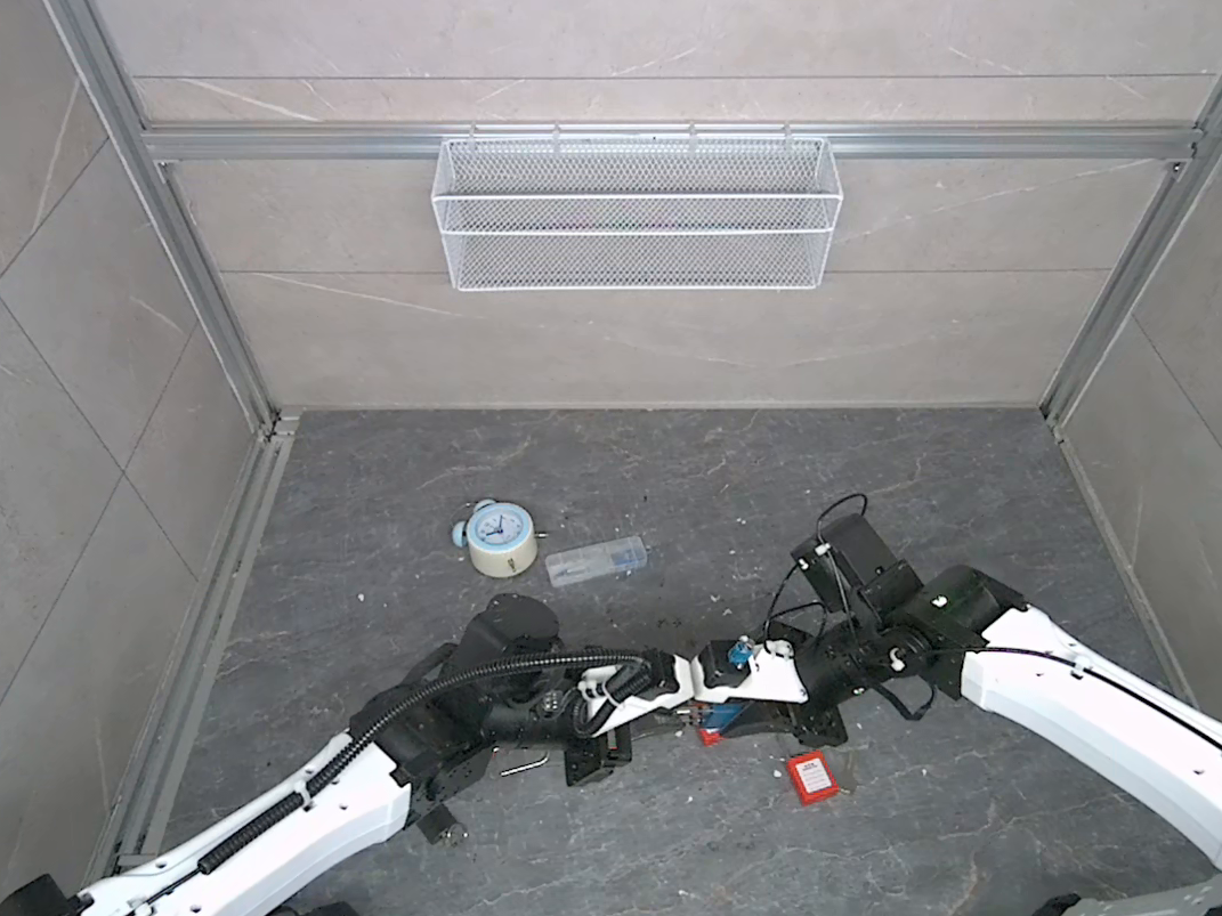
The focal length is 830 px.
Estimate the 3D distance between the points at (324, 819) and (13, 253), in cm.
62.2
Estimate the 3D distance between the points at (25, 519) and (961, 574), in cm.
81.3
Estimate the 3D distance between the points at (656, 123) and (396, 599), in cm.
63.8
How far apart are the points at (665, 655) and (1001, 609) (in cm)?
23.7
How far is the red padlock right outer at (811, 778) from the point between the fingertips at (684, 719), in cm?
23.1
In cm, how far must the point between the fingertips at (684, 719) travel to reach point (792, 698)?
10.9
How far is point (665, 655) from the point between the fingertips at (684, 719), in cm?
12.8
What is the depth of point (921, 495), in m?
1.14
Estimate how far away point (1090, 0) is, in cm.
84.6
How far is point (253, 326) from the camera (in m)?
1.16
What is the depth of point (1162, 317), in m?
1.05
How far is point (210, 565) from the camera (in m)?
1.13
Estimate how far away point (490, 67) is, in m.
0.89
